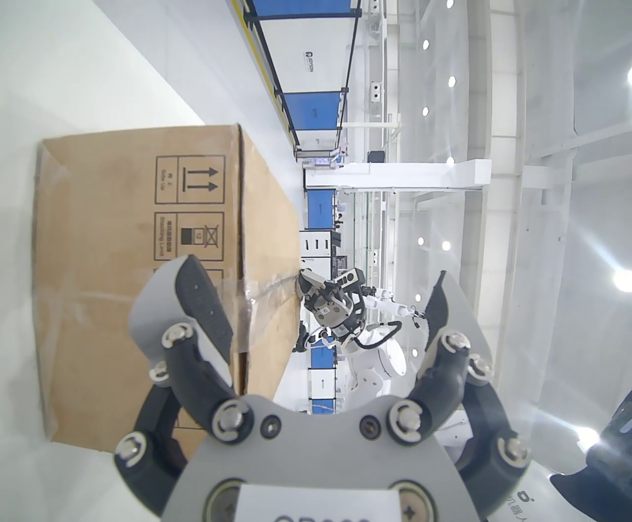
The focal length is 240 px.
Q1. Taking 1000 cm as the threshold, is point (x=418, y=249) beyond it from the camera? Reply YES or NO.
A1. NO.

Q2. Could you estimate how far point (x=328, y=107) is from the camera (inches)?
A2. I'd say 149.3 in.

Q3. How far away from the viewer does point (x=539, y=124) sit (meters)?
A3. It's roughly 4.999 m from the lens.

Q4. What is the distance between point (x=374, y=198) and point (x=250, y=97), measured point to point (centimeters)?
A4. Around 590.4 cm.

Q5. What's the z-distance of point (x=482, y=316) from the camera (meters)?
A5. That's 6.199 m.

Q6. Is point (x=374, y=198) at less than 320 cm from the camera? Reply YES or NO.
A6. NO.

